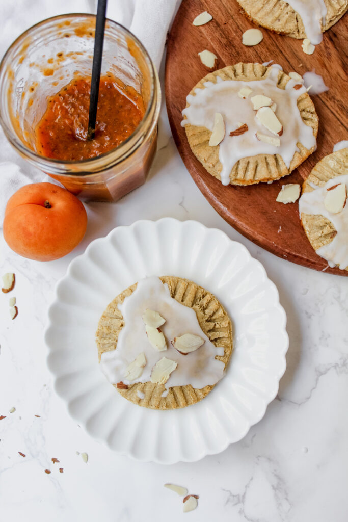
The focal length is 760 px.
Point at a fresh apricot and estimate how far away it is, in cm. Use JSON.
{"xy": [44, 221], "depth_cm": 45.0}
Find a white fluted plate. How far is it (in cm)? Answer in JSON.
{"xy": [205, 272], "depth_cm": 47.6}
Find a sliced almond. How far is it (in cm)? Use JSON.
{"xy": [187, 343], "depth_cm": 45.1}
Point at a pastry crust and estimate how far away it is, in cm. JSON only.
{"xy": [207, 323], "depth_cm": 46.4}
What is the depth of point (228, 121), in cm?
46.6
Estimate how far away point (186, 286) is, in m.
0.469
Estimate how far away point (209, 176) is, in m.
0.473
